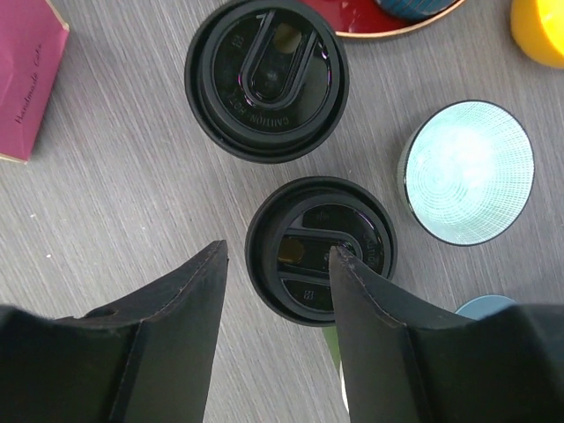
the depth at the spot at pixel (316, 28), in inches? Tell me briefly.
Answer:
The camera is 6.8 inches from the spot at pixel (316, 28).
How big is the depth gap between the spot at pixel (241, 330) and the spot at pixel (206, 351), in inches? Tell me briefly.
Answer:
8.0 inches more distance.
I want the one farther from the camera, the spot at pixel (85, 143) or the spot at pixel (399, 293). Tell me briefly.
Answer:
I think the spot at pixel (85, 143).
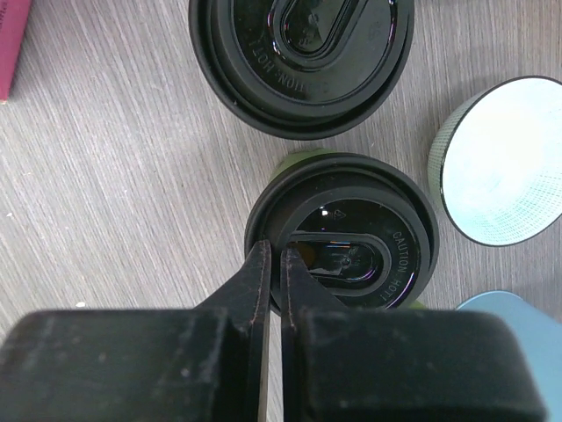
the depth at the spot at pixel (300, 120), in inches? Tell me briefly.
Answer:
The camera is 5.4 inches from the spot at pixel (300, 120).
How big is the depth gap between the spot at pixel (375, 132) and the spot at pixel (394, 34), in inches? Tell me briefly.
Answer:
5.2 inches more distance.
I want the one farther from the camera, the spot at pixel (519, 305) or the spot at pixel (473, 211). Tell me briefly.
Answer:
I think the spot at pixel (519, 305).
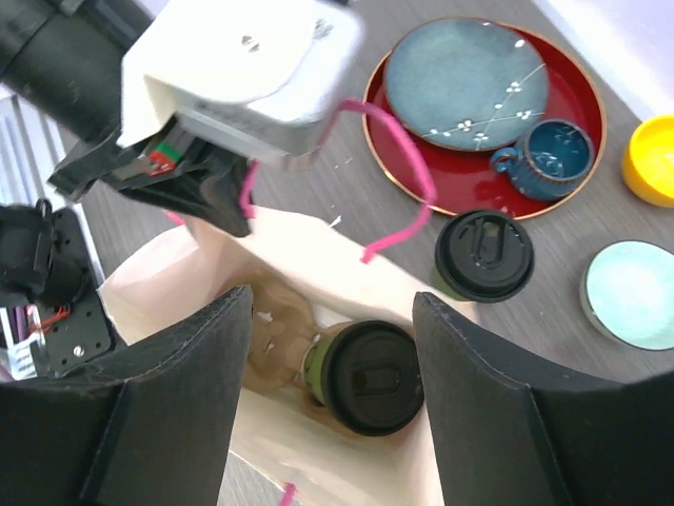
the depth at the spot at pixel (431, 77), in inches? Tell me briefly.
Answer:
The camera is 21.7 inches from the spot at pixel (431, 77).
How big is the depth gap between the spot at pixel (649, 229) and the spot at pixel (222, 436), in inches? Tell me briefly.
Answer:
14.7 inches more distance.
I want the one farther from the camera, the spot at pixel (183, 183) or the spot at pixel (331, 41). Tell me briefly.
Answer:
I think the spot at pixel (183, 183).
